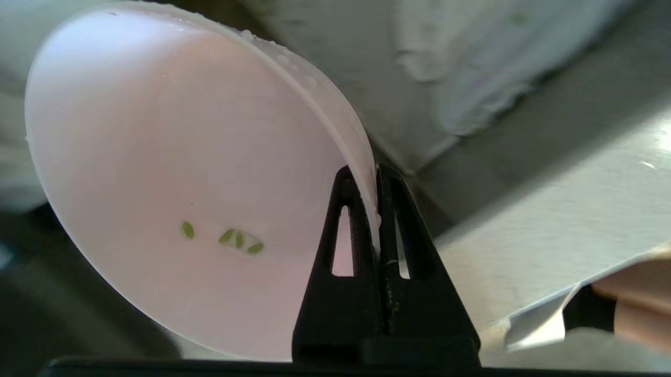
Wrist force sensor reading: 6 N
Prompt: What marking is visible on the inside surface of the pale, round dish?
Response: Small green leaf-like shapes

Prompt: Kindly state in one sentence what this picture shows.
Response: The picture shows a close view of a black gripper at the wet rim of a pale dish, with blurred grey surfaces in the background.

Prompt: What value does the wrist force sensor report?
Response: 6 N

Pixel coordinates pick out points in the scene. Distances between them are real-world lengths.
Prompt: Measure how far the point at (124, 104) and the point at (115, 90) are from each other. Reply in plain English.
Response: In the real scene, the point at (124, 104) and the point at (115, 90) are separated by 0.9cm, point to point.

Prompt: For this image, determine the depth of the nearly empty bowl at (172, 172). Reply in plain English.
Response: The nearly empty bowl at (172, 172) is at a depth of 20.0cm.

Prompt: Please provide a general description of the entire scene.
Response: A black gripper is positioned at the rim of a pale, round dish that has water droplets along its edge. The surroundings are blurred and include grey and metallic-looking surfaces. Part of a hand is visible near the right edge, close to an object with black and shiny parts.

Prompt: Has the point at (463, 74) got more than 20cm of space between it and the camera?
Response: yes

